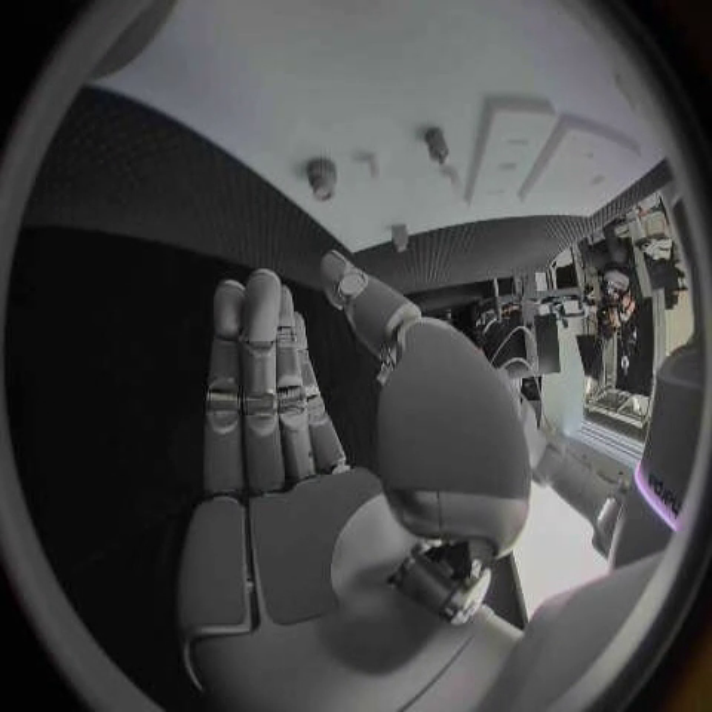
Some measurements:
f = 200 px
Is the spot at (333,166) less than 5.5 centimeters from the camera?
no
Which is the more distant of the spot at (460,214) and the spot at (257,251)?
the spot at (257,251)
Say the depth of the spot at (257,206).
16.2 centimeters
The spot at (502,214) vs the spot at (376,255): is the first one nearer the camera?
yes
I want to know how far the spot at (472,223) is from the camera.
22.6 centimeters
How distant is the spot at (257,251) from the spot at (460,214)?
27.3 centimeters
